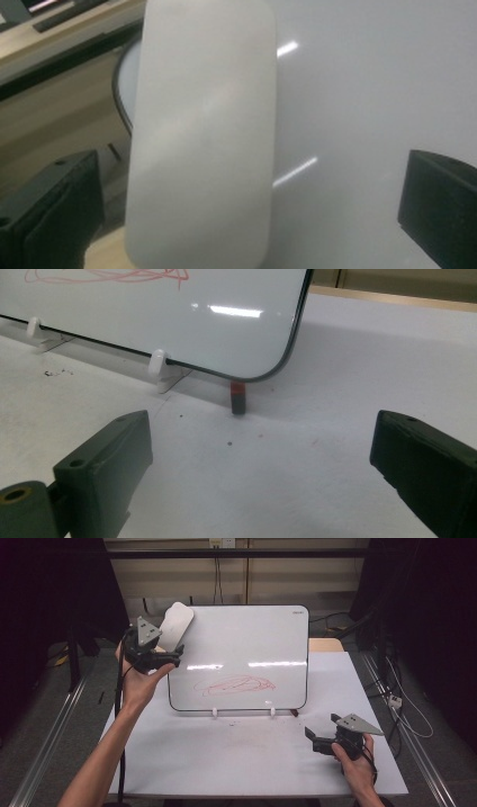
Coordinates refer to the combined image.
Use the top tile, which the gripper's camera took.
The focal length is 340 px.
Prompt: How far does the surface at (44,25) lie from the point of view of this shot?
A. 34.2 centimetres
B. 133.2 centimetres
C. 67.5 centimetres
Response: B

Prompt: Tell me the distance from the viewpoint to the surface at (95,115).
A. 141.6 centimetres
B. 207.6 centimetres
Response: A

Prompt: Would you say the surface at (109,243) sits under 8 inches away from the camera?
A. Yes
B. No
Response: B

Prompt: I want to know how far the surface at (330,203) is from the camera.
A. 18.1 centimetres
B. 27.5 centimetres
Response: A

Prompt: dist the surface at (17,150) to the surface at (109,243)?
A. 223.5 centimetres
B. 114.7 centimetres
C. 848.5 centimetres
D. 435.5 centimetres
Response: B

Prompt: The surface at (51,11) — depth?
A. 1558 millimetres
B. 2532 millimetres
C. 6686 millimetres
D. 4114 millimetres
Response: A

